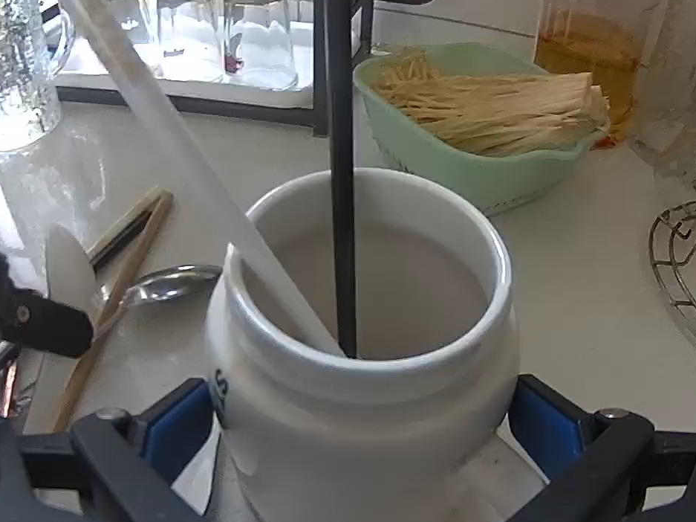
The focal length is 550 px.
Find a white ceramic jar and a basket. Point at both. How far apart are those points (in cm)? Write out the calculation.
White ceramic jar: pixel (342, 447), depth ≈ 9.9 cm
Basket: pixel (495, 185), depth ≈ 29.0 cm
Difference across the image ≈ 10.7 cm
Depth difference = 29.0 - 9.9 = 19.1 cm
Total distance = sqrt(difference across the image^2 + depth difference^2) = sqrt(10.7^2 + 19.1^2) = 21.9 cm
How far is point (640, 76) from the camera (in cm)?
38.4
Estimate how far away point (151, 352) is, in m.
0.248
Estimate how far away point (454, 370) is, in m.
0.100
